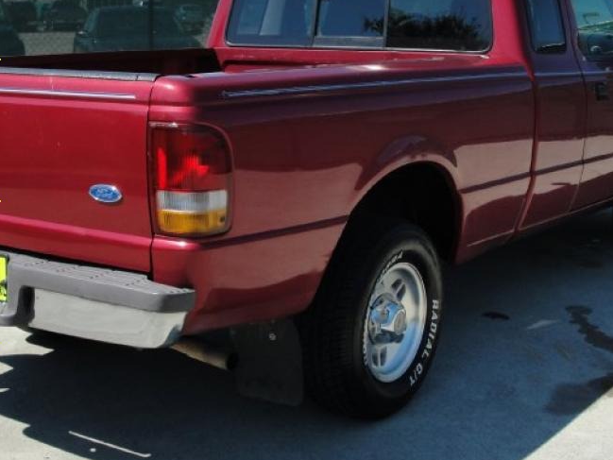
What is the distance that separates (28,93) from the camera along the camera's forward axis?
3553 millimetres

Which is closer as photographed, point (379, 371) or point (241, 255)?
point (241, 255)

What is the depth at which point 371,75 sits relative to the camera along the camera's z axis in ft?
13.1

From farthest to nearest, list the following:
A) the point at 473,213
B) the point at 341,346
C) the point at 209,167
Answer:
the point at 473,213 → the point at 341,346 → the point at 209,167

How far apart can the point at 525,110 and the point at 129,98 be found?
2.26 metres

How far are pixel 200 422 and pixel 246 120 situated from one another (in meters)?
1.46

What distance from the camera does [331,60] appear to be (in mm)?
5357

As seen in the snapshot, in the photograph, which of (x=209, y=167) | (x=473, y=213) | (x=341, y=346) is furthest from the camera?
(x=473, y=213)

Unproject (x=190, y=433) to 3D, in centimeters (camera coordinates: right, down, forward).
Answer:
(-46, 81, 418)

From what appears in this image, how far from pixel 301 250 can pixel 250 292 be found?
0.90 feet

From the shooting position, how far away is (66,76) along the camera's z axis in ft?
11.4

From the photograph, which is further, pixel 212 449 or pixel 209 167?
pixel 212 449

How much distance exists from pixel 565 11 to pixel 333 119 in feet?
7.40

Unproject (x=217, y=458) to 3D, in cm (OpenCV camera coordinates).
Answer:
(-34, 86, 396)

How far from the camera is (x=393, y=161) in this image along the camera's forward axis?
4.04m

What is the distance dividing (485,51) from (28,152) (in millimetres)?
2383

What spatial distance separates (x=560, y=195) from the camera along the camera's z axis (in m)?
5.46

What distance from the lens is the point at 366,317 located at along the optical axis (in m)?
4.10

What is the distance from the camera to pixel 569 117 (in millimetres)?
5314

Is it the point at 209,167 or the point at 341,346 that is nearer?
the point at 209,167

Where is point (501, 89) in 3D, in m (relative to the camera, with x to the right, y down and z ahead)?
(0.87, -0.63, 4.74)

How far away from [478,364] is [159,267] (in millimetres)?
2104

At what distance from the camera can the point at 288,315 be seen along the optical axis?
3790 millimetres
